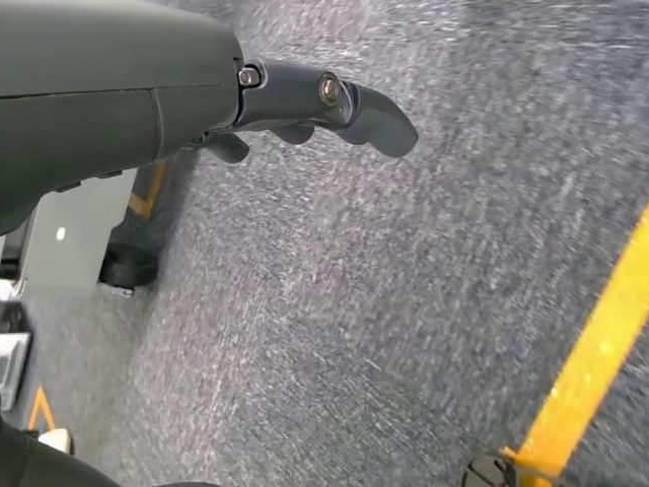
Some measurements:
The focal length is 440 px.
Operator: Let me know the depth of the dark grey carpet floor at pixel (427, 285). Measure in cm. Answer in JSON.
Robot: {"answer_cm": 45.5}
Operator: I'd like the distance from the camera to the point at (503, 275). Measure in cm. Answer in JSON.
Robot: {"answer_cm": 41.5}
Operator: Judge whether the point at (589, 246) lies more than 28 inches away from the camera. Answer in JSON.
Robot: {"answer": false}
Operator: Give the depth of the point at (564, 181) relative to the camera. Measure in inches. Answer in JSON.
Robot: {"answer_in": 15.4}
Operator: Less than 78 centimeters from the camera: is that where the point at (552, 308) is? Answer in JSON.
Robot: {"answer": true}
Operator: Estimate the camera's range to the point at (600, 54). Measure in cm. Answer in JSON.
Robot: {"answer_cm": 38.3}
